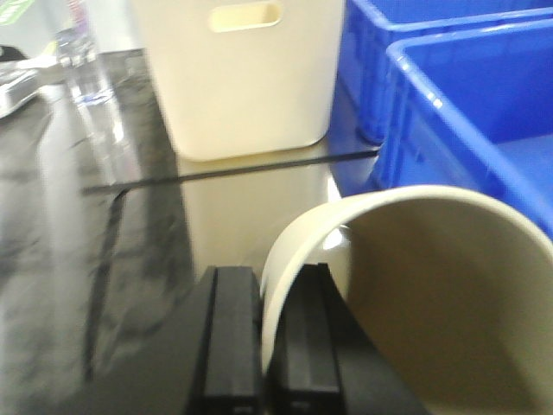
Judging from the image, how far is the point at (85,242) from the point at (157,39)?
[A] 6.6 centimetres [B] 48.2 centimetres [C] 12.7 centimetres [D] 24.8 centimetres
Answer: [D]
Let me check the distance from the point at (82,248) to the point at (68,156).
[A] 32.9 centimetres [B] 20.6 centimetres [C] 52.4 centimetres
Answer: [B]
distance camera the point at (85,242)
[A] 73.2 centimetres [B] 49.6 centimetres [C] 108.1 centimetres [D] 159.6 centimetres
Answer: [B]
Could you estimate how far the point at (504,285) is from the camera?
[A] 12.9 centimetres [B] 23.5 centimetres [C] 43.0 centimetres
Answer: [A]
How far off is the point at (187,197) from the point at (527,369)?
[A] 222.3 centimetres [B] 485.1 centimetres [C] 101.8 centimetres [D] 46.7 centimetres
Answer: [D]
the depth at the point at (82,248)?
[A] 24.7 centimetres [B] 68.7 centimetres [C] 34.7 centimetres [D] 48.9 centimetres
Answer: [D]
Relative to the camera, is the point at (68,156) nearer than the point at (527,369)?
[A] Yes [B] No
Answer: [B]
Find the distance between the point at (187,197) and the camera.
[A] 116.6 centimetres [B] 54.9 centimetres [C] 12.2 centimetres [D] 25.8 centimetres
Answer: [B]
